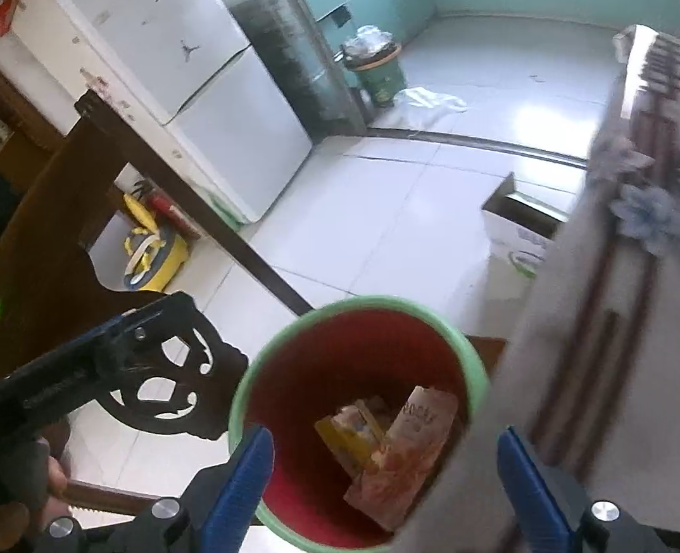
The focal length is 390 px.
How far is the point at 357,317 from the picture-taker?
38.7cm

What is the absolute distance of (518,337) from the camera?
23.5cm

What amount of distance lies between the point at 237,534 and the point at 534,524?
70mm

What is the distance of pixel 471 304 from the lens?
1047mm

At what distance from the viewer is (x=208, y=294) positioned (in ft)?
5.095

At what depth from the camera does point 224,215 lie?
1.633m

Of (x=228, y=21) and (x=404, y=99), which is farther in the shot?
(x=404, y=99)

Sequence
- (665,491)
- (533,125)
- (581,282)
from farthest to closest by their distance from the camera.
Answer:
1. (533,125)
2. (581,282)
3. (665,491)

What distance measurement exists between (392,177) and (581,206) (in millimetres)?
1240

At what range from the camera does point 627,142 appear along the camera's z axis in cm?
25.5

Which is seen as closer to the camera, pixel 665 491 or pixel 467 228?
pixel 665 491

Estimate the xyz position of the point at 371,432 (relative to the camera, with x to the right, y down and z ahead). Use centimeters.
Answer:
(3.4, 17.5, 41.4)

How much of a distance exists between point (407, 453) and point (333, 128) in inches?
65.02

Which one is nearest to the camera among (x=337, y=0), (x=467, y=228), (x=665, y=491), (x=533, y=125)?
(x=665, y=491)

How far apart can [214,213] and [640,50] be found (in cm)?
57.1

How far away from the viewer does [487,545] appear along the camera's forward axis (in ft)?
0.523

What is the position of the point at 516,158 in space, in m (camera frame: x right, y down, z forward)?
(0.621, -0.449, 1.269)

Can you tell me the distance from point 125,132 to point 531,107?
155.4cm

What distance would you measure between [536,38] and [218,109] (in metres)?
1.720

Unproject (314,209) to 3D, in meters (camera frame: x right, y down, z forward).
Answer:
(-0.104, -0.268, 1.539)

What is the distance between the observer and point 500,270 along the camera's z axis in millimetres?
1063

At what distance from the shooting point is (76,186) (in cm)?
33.7

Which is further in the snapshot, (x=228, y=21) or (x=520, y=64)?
(x=520, y=64)
